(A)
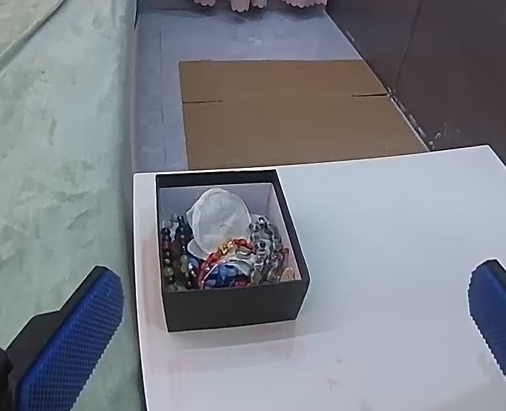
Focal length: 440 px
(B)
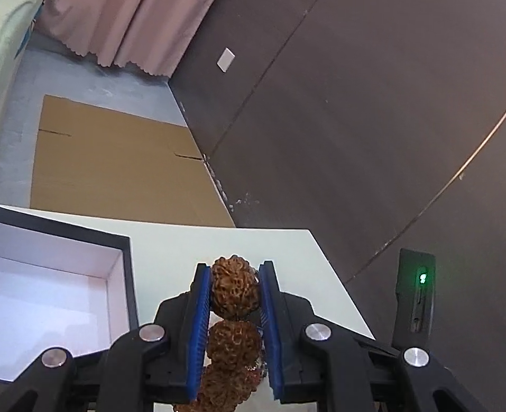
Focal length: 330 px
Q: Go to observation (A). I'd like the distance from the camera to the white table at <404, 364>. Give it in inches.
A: approximately 12.8 inches
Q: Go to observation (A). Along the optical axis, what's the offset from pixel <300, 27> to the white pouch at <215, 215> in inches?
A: approximately -53.0 inches
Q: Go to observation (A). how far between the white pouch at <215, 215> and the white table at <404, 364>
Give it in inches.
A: approximately 7.8 inches
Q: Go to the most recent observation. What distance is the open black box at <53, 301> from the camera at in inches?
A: approximately 8.1 inches
